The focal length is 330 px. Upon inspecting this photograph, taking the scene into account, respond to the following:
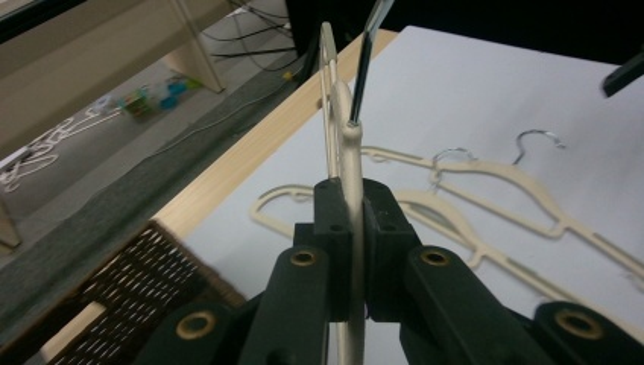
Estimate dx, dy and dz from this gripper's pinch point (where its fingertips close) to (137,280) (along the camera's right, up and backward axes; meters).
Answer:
(-0.201, -0.094, -0.226)

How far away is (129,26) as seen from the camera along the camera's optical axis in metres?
1.296

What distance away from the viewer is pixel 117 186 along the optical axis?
4.720 feet

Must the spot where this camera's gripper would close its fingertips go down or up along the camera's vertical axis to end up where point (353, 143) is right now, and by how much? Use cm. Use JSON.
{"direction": "up", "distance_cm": 2.0}

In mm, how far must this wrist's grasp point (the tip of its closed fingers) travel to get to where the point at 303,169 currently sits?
370

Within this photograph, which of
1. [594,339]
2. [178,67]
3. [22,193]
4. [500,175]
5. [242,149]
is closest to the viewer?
[594,339]

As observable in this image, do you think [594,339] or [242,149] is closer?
[594,339]

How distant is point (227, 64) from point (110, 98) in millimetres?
693

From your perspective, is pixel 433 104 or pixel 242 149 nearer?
pixel 433 104

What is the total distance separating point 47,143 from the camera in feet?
5.703

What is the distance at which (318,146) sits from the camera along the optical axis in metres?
0.503

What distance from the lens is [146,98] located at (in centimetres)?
174.9

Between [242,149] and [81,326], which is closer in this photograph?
[81,326]

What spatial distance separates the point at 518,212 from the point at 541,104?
195 millimetres

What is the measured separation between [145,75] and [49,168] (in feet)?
2.403

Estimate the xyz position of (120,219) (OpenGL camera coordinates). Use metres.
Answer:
(-0.813, -0.149, -1.325)

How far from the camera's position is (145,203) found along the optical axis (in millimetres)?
1358

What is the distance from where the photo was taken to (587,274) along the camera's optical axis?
0.329 meters

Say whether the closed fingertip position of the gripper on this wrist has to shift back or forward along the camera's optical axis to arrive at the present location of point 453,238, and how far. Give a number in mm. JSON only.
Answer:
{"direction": "forward", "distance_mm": 263}

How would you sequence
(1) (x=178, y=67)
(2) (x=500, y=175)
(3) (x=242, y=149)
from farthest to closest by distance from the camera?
1. (1) (x=178, y=67)
2. (3) (x=242, y=149)
3. (2) (x=500, y=175)

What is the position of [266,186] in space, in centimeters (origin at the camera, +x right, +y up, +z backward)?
(-7.9, -0.5, -47.4)

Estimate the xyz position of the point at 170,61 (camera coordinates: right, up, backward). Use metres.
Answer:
(-0.863, 0.692, -1.873)

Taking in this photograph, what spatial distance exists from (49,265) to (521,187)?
5.129 ft

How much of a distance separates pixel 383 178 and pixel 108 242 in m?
1.248

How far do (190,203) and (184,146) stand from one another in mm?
1123

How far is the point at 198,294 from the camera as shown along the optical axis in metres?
0.397

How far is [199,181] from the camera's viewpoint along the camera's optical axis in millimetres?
531
